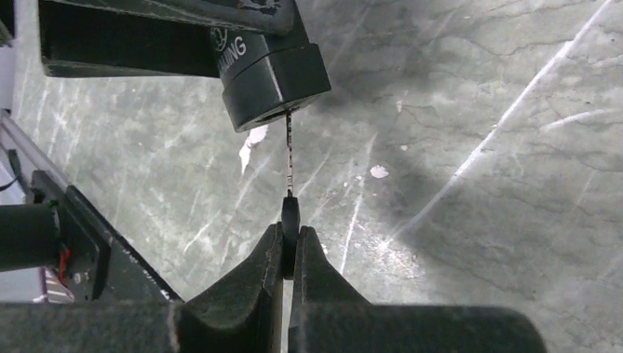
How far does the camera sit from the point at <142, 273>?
0.308 meters
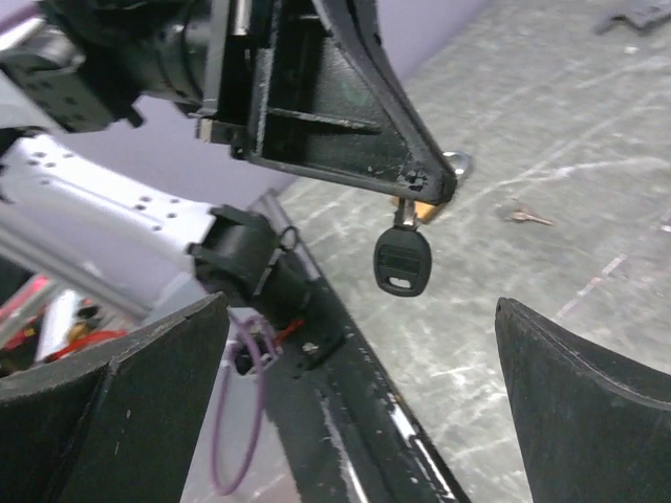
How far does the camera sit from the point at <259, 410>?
0.489 meters
